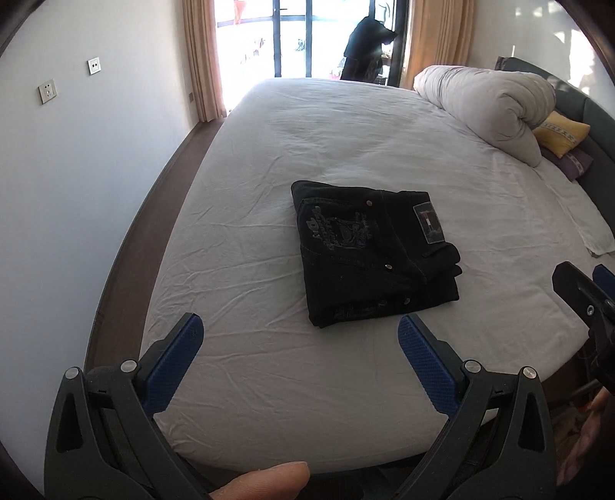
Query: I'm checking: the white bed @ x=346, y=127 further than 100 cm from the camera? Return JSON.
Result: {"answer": false}
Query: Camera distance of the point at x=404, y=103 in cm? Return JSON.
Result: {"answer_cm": 101.7}
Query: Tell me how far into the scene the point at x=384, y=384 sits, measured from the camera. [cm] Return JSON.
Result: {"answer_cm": 26.0}
